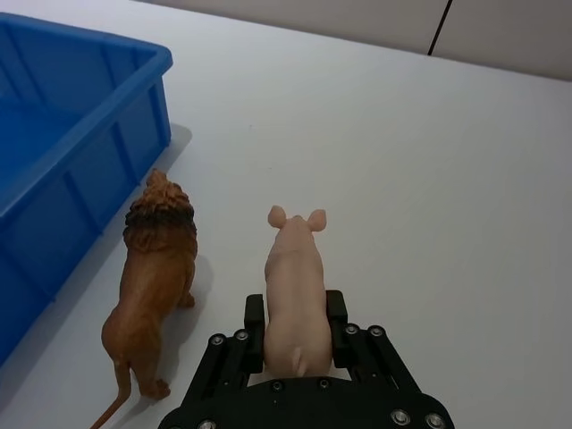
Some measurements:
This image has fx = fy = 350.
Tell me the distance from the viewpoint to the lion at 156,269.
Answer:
155 mm
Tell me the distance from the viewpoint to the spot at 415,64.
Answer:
416 mm
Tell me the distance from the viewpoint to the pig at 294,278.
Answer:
159 mm
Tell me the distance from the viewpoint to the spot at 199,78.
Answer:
358 mm
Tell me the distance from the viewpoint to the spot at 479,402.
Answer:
176 mm
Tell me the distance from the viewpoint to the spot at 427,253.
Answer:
236 mm
